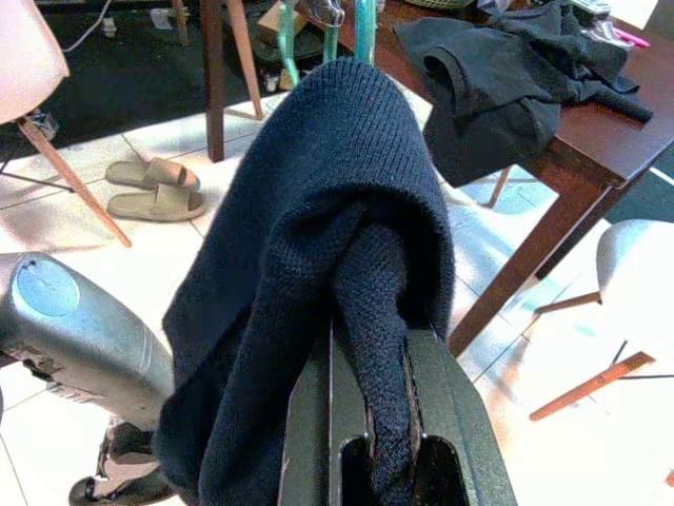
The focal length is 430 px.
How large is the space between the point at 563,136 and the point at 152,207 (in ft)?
3.535

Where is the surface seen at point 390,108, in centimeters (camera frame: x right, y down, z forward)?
(1.2, -3.0, 9.3)

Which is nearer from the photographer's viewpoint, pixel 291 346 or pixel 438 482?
pixel 438 482

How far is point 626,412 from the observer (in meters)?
1.037

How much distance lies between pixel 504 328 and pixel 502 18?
79.9 cm

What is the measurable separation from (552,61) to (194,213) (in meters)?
1.017

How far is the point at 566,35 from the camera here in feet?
2.057

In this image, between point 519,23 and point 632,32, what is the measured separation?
0.474 metres

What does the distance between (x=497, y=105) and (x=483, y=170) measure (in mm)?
82

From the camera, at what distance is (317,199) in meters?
0.088

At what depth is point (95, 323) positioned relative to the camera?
35.3 centimetres

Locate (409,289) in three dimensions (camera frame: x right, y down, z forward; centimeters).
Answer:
(1.5, 0.8, 8.9)

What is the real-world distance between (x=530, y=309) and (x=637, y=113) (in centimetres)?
72.7

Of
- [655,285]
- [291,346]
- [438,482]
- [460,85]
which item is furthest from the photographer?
[655,285]

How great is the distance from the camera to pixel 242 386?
0.095 meters

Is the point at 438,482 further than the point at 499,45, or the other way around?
the point at 499,45

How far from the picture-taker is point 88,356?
34.8 centimetres

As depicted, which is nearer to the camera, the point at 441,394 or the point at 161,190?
the point at 441,394

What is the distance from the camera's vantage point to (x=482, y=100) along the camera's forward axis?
52.5 centimetres

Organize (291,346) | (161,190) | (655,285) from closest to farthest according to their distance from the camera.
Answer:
(291,346)
(655,285)
(161,190)

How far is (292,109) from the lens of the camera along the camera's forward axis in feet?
0.367

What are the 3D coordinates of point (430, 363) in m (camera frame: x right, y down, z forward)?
(0.016, 0.020, 0.073)

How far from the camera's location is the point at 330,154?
0.304 feet
